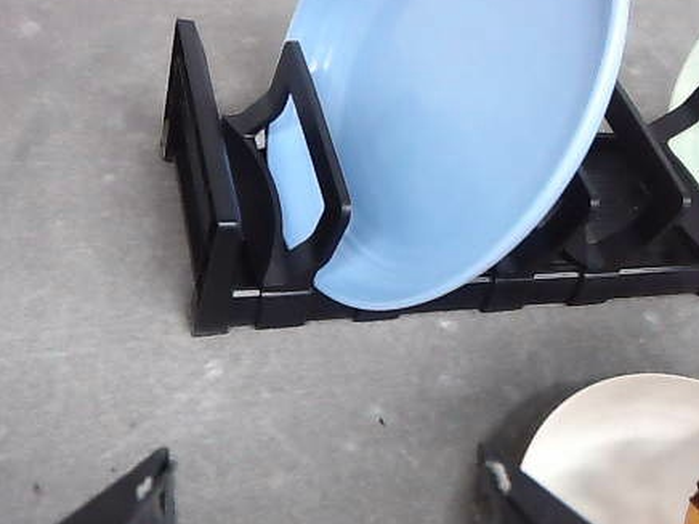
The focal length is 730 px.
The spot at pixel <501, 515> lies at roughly 10.4 centimeters from the camera.
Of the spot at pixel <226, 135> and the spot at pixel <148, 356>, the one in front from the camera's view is the spot at pixel <148, 356>.
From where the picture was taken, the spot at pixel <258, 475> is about 30.1 centimeters away.
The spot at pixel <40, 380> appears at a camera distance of 29.8 centimeters.
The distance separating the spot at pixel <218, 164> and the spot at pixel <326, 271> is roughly 7.6 centimeters.
